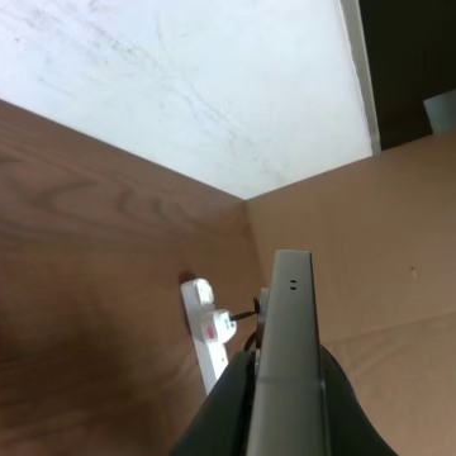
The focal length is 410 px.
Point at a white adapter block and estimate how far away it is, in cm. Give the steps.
Pixel: (213, 328)
Opposite edges: (193, 338), (236, 327)
Apparent size = sqrt((236 - 193)**2 + (338 - 327)**2) = 44 px
Actual size ~ 6.8 cm
Distance = focal length * actual size / apparent size = 410 * 6.8 / 44 = 63.4 cm
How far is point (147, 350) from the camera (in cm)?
53.2
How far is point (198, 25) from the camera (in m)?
0.40
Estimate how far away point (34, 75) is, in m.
0.40
